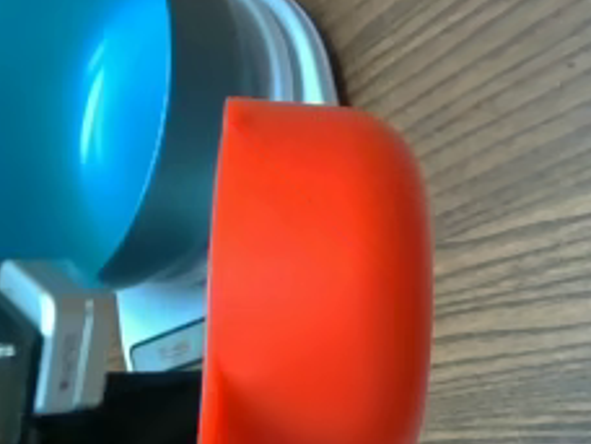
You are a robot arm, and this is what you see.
Prompt: Tell me the distance from the camera to the point at x=29, y=206. (in metres) Answer in JSON.
Response: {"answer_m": 0.399}

Prompt: Tell me the distance from the camera to the point at x=395, y=45. (in metres) Answer in JSON.
Response: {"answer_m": 0.354}

Prompt: Tell me the distance from the camera to the point at x=133, y=185. (in metres) Answer in JSON.
Response: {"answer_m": 0.402}

Prompt: Tell me the distance from the camera to the point at x=589, y=224. (in metres) Answer in JSON.
Response: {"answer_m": 0.291}

Prompt: Tell me the distance from the camera to the point at x=71, y=55. (in metres) Answer in JSON.
Response: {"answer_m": 0.408}

Prompt: Tell me the distance from the camera to the point at x=206, y=131. (in metres) Answer in JSON.
Response: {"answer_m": 0.302}

Prompt: Depth to the point at x=480, y=42, please. (in metres) Answer in JSON.
Response: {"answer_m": 0.327}

